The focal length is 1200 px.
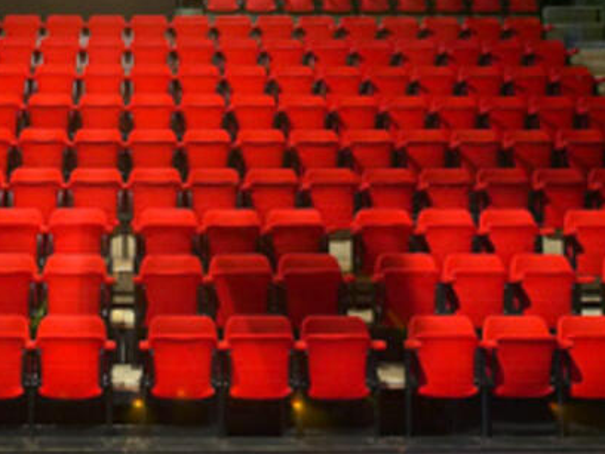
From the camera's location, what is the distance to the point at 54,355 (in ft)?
12.8

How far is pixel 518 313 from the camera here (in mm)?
4606

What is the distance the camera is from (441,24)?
26.3 feet

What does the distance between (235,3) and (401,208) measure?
13.1 feet

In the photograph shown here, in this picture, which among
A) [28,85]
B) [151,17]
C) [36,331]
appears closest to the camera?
[36,331]

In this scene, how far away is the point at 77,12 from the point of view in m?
8.41

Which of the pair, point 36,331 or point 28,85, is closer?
point 36,331

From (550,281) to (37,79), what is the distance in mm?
3113

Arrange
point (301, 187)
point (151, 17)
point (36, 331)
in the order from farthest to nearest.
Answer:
point (151, 17) > point (301, 187) > point (36, 331)

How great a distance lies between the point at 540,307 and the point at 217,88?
2702 mm

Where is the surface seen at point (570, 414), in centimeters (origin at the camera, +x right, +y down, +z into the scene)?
(91, 65, 437)

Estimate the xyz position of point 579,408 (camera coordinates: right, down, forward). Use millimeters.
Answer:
(949, 633, 4396)

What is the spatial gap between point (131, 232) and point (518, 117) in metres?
2.18

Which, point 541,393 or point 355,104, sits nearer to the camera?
point 541,393

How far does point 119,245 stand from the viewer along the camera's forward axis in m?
5.14

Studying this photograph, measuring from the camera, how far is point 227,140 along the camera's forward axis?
562 centimetres

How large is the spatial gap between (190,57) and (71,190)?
2114 millimetres

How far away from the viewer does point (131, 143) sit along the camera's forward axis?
219 inches

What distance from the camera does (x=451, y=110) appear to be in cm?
623

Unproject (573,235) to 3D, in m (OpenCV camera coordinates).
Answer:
(1.06, 0.03, 5.00)

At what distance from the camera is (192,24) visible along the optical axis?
308 inches

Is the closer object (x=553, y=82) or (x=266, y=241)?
(x=266, y=241)

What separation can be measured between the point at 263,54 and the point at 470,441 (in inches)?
142
